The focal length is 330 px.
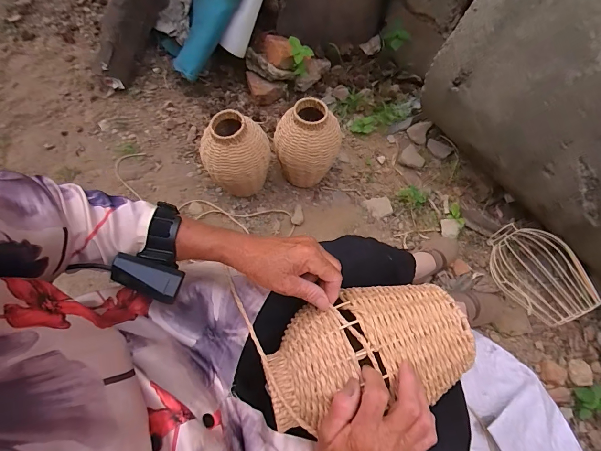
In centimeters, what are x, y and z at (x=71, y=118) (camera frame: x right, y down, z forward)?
(-76.8, -36.0, 110.0)

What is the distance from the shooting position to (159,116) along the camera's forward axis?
111.6cm

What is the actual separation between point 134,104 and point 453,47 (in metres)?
1.001

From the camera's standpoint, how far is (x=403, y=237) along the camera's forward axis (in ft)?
3.132

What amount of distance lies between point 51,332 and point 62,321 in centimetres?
1.9

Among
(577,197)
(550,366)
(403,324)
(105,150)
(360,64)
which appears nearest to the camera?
(403,324)

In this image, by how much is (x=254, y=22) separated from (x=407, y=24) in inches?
22.32

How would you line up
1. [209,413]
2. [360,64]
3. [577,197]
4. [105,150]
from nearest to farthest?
1. [209,413]
2. [577,197]
3. [105,150]
4. [360,64]

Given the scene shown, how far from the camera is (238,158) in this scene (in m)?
0.793

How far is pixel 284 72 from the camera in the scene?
3.504 feet

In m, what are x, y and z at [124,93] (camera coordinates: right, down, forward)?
(-0.609, -0.457, 1.136)

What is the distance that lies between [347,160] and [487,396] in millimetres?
742

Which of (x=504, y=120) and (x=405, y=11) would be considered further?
(x=405, y=11)

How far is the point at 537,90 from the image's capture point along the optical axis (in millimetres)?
694

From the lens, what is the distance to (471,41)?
0.759 meters

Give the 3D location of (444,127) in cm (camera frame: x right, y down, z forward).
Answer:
(40.7, -27.7, 92.7)

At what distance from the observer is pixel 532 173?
75.7 centimetres

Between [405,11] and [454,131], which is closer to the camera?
[454,131]

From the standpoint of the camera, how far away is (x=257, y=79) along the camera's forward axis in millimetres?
1145

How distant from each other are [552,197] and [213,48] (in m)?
1.035

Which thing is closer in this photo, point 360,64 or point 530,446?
point 530,446

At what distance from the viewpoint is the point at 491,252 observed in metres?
0.933

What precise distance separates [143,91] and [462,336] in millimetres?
1213
